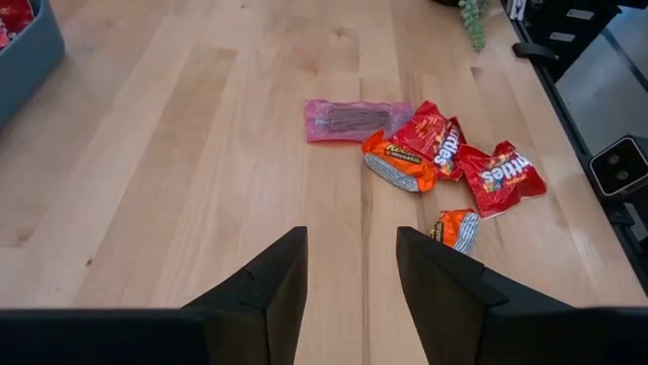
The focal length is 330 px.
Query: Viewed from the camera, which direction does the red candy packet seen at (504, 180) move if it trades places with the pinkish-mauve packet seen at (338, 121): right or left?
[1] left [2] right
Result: 1
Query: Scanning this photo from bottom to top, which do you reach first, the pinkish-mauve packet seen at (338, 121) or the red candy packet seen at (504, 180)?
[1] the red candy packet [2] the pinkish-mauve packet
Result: 1
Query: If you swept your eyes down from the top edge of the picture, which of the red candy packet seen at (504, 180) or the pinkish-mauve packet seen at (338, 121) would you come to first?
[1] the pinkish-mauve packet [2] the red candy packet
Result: 1
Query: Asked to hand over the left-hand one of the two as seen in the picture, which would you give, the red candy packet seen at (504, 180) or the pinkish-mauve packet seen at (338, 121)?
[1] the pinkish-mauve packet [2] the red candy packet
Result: 1
